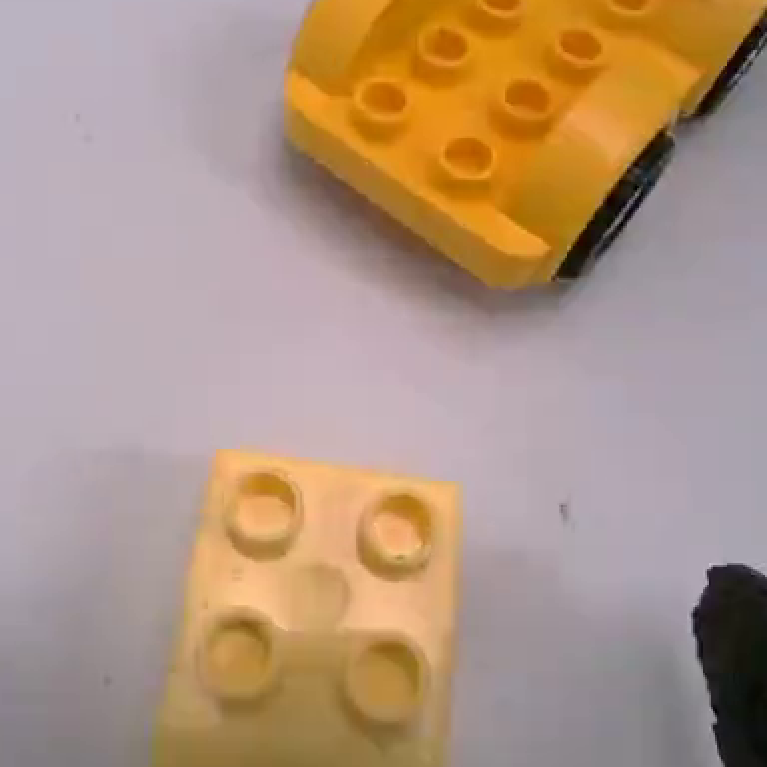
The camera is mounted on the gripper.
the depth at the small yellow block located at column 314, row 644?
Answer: It's roughly 8.8 centimeters from the lens.
